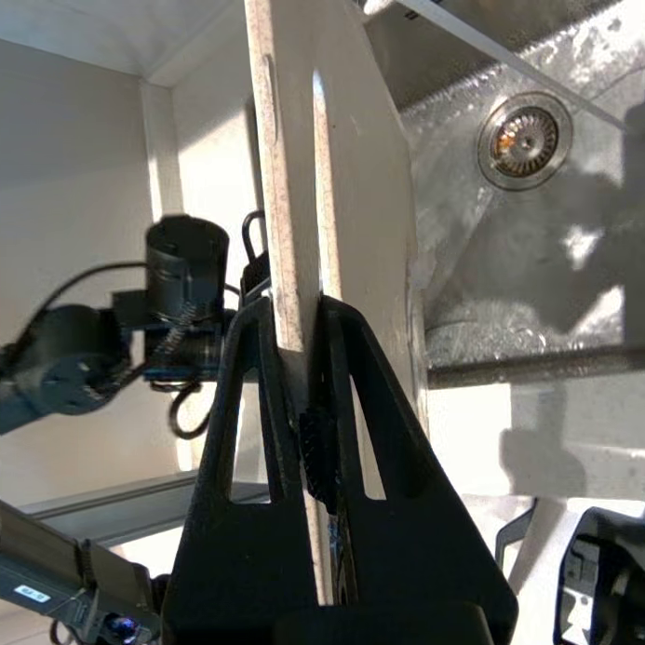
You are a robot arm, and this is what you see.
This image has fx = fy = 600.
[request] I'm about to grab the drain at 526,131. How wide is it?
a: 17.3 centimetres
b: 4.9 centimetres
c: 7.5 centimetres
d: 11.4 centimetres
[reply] d
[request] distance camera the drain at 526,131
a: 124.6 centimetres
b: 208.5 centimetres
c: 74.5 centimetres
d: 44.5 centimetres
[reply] c
